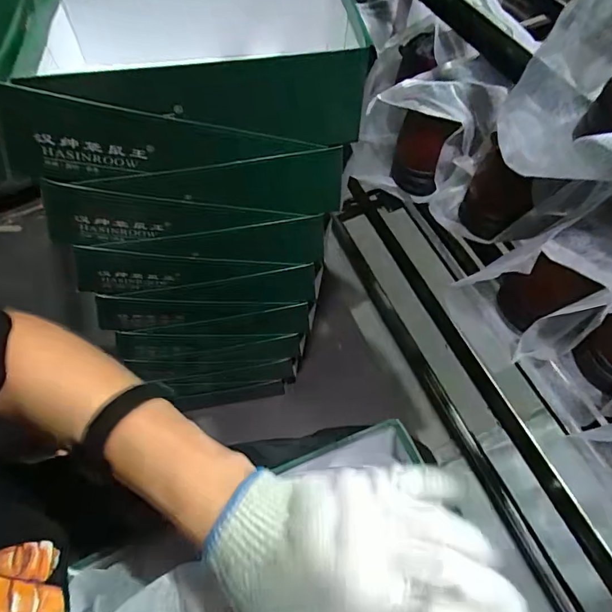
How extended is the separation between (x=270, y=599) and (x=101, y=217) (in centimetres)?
42.3

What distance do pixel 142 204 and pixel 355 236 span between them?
3.036 ft

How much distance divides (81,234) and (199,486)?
1.183ft

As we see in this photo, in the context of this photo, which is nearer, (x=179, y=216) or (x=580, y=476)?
(x=179, y=216)

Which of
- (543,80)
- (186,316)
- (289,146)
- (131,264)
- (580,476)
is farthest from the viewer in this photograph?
(580,476)

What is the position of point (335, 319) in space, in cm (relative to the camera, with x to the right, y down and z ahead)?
(7.7, 3.4, 116.1)

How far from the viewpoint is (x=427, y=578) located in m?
0.26

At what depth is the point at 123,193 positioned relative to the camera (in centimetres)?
48.2

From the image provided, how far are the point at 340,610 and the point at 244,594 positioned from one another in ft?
0.19

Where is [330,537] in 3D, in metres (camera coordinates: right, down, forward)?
(0.014, 0.138, 0.273)

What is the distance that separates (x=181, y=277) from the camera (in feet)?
2.08

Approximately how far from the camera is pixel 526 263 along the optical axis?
39.2cm

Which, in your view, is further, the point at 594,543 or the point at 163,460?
the point at 594,543

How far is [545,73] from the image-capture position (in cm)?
33.3

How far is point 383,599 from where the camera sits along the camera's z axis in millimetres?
256

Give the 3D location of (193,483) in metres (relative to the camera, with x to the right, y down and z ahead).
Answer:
(-0.078, 0.123, 0.315)

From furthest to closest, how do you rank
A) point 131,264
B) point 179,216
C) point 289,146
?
1. point 131,264
2. point 179,216
3. point 289,146

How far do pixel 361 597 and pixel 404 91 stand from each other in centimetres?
51.5

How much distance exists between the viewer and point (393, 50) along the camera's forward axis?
0.62 metres

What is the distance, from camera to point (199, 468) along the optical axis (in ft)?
1.04

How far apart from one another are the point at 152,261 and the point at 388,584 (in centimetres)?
47.1

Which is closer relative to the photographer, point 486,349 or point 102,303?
point 102,303

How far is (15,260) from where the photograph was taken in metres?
1.45
